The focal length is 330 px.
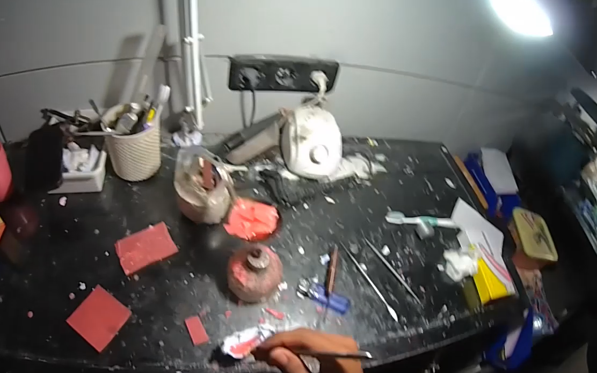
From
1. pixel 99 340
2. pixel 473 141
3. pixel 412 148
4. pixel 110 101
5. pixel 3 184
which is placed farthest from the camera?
pixel 473 141

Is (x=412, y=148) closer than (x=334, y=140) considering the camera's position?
No

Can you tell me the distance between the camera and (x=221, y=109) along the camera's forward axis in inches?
25.14

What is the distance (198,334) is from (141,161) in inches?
11.39

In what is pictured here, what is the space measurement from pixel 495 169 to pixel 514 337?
52.4cm

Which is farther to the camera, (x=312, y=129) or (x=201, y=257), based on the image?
(x=312, y=129)

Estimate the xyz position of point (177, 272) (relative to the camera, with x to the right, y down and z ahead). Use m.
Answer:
(-0.171, 0.124, 0.441)

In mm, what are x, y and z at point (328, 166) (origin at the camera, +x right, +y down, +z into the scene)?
(56, -37, 611)

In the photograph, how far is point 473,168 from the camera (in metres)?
0.92

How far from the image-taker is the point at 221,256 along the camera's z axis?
0.48 m

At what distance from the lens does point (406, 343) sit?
1.462 feet

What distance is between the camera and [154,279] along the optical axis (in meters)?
0.42

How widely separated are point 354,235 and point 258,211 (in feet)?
0.69

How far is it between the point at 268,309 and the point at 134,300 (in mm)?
188

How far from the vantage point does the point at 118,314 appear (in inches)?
14.63

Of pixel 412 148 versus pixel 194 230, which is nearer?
pixel 194 230

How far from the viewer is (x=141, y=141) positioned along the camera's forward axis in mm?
468

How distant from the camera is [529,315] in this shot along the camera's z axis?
624 millimetres

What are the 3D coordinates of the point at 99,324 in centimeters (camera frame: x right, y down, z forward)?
(-25.8, 18.4, 35.1)

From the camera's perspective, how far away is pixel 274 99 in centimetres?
68.9

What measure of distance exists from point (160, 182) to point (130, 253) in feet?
0.49

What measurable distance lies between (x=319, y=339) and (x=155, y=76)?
51.6 centimetres

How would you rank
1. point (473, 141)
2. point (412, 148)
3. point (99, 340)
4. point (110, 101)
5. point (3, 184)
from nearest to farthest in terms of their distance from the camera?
point (99, 340) < point (3, 184) < point (110, 101) < point (412, 148) < point (473, 141)
